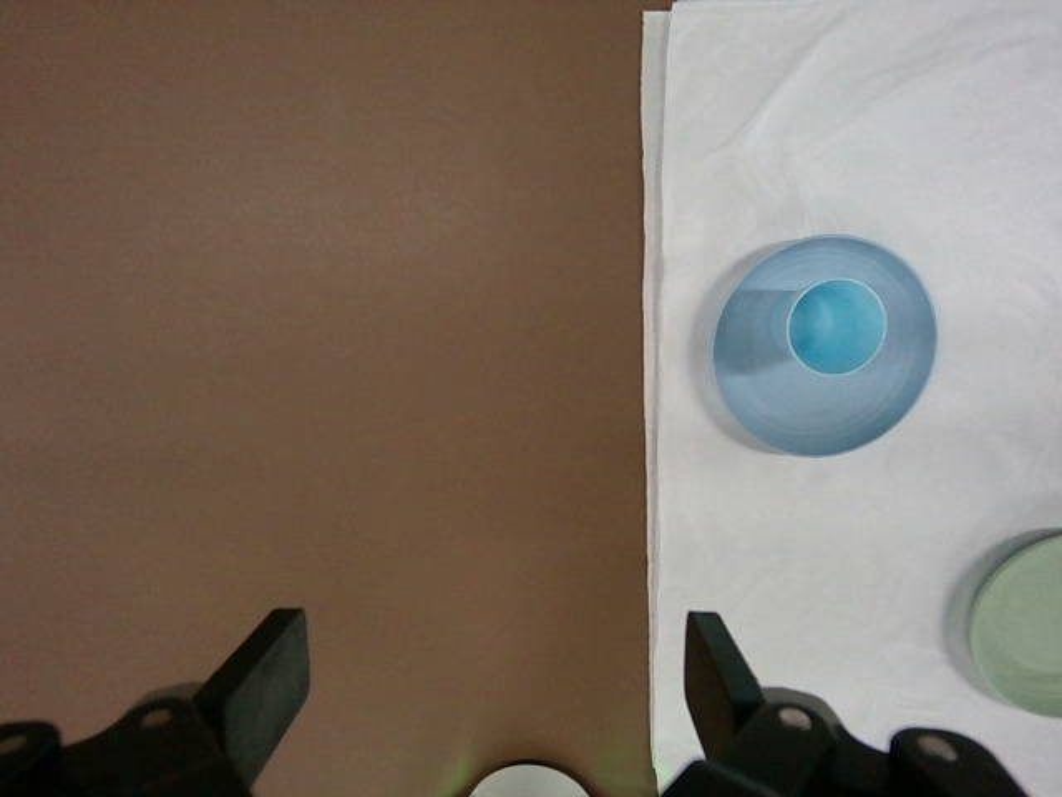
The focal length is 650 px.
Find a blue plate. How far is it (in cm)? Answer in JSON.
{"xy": [805, 410], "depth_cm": 59.8}
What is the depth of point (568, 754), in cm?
68.4
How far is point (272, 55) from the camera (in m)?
0.559
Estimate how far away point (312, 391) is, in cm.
61.9
